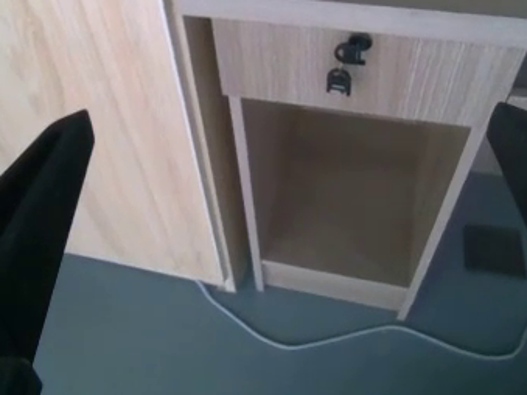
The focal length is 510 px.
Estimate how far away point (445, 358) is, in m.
0.864
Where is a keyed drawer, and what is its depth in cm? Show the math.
Position in the image: (432, 81)
Edges: (217, 59), (508, 89)
Span in pixels = √((508 − 217)² + (89 − 59)²) = 293 px
Real span ≈ 27.4 cm
Distance = focal length × real span ÷ span in pixels = 510 × 27.4 ÷ 293 = 47.7 cm
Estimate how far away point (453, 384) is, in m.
0.842
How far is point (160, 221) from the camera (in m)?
0.770
